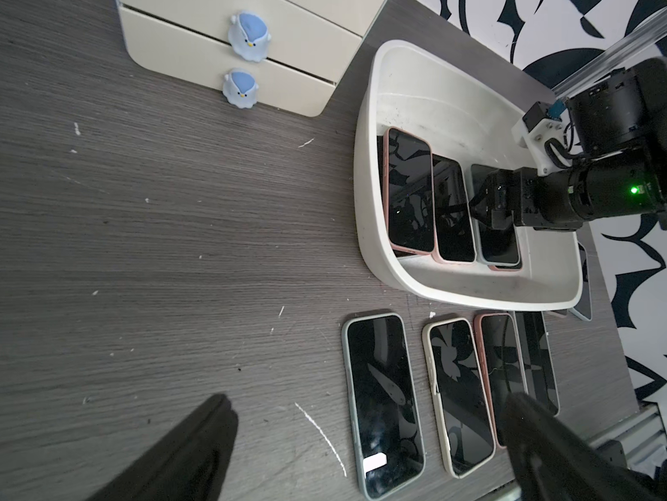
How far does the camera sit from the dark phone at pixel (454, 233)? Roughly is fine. 15 inches
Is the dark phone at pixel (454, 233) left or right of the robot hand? right
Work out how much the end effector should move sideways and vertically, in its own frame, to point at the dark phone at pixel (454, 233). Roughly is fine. right: 5 inches, down: 3 inches
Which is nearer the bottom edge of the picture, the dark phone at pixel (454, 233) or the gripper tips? the gripper tips
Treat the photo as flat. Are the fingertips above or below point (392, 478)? above
